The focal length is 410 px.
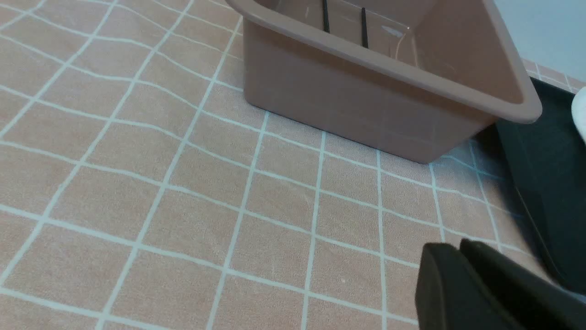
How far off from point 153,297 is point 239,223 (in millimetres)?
64

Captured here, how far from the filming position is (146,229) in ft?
0.73

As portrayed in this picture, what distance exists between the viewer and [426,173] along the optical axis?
337 millimetres

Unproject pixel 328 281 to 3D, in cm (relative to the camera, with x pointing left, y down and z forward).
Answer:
(-1.9, 6.4, 24.0)

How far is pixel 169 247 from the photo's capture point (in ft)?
0.73

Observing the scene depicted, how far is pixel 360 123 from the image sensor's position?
310 millimetres

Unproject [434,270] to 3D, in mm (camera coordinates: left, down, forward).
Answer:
(-36, 26, 107)

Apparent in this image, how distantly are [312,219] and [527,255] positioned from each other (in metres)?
0.17

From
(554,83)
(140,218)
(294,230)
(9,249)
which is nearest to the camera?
(9,249)

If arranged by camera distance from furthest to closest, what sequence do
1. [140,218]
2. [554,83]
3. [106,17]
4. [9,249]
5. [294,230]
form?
1. [554,83]
2. [106,17]
3. [294,230]
4. [140,218]
5. [9,249]

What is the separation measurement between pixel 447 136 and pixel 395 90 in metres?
0.06

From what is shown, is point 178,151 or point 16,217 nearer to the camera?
point 16,217

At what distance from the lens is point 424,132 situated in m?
0.30

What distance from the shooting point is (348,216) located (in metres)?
0.28

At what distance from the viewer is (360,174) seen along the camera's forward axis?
30.9cm

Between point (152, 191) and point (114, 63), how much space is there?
11.6 centimetres

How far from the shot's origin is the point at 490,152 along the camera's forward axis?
0.39 m

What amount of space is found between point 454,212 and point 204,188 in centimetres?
18.9

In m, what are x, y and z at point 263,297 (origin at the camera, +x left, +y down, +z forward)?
(0.017, 0.068, 0.220)

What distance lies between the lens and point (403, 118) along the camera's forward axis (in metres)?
0.29

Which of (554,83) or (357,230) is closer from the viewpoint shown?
(357,230)

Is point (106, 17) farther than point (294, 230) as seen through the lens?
Yes

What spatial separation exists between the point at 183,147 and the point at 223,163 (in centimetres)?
2.7
